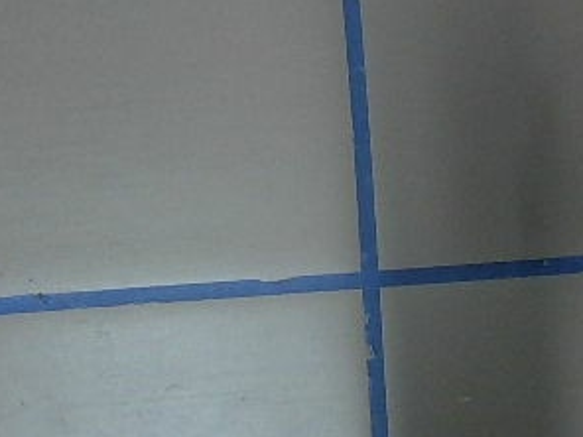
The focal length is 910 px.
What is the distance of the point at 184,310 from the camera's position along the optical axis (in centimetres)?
53.4

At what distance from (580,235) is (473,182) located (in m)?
0.069

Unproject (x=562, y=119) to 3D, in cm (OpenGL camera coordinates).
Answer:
(15.6, 5.7, -52.5)

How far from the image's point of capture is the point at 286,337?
53.1cm

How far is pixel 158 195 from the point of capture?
0.534 m

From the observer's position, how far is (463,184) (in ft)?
1.730

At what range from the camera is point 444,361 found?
1.732 feet

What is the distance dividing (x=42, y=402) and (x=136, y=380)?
0.188 ft

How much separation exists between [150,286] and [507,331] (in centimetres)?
21.0

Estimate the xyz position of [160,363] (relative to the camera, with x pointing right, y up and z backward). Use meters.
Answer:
(-0.077, -0.085, -0.534)

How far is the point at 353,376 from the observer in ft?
1.739

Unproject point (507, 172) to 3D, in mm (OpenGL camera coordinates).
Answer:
(124, 27, -526)

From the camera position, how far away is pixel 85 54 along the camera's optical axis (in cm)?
53.5

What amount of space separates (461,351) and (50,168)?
0.262m

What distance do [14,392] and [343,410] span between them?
0.636 feet

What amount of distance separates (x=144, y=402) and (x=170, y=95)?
0.591 feet

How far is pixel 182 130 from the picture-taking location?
533mm

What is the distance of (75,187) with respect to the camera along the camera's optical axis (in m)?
0.536
